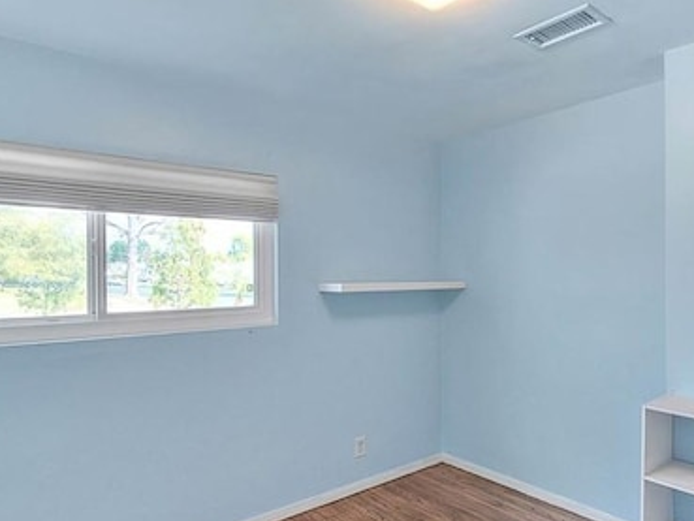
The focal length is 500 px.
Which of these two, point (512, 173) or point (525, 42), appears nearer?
point (525, 42)

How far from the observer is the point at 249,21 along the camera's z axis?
2.19 m

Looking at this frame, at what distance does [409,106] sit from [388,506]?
257cm

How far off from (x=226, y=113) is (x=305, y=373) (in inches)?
64.4

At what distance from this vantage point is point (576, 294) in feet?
9.64

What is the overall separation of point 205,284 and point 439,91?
175 cm

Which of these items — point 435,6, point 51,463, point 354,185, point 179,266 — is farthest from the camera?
point 354,185

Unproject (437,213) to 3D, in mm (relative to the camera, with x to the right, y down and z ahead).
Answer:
(745, -374, 3969)

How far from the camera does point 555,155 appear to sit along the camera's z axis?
309cm

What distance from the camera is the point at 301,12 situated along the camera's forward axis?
2086mm

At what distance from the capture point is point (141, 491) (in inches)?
108

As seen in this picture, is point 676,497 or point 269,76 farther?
point 269,76

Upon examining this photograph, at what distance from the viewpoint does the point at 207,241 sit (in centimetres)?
310

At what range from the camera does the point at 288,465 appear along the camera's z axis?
3192 millimetres

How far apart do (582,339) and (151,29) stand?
9.03 feet

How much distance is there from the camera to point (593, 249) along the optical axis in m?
2.85

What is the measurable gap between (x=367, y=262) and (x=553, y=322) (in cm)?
135

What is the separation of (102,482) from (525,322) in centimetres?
257

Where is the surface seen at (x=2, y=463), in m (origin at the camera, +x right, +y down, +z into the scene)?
(-1.46, 0.89, 2.42)

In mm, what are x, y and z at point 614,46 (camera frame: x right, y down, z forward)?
(1222, -979, 2152)

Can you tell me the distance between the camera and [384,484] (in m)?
3.53

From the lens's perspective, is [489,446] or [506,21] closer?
[506,21]

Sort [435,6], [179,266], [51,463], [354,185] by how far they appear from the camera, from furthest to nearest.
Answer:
[354,185] → [179,266] → [51,463] → [435,6]
